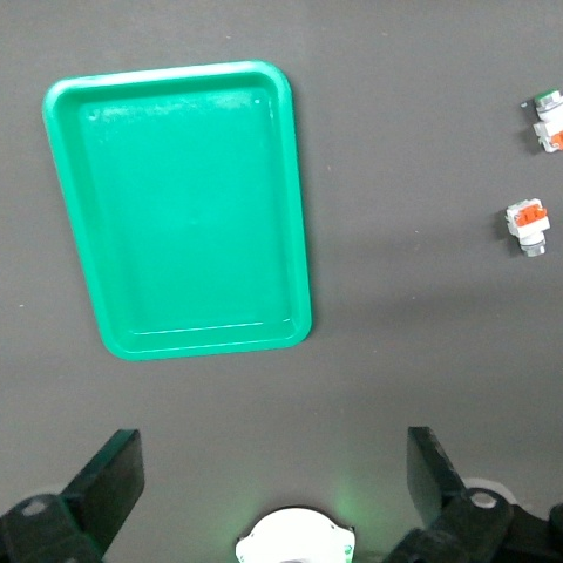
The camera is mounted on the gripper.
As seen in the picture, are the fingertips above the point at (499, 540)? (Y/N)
Y.
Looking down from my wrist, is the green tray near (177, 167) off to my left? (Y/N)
Y.
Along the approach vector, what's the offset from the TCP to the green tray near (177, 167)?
Around 37.4 centimeters to go.
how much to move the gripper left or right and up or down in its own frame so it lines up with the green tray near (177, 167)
Go 13.7 centimeters left and 16.8 centimeters up.
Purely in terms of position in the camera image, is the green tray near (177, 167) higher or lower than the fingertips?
The green tray near (177, 167) is higher in the camera image.
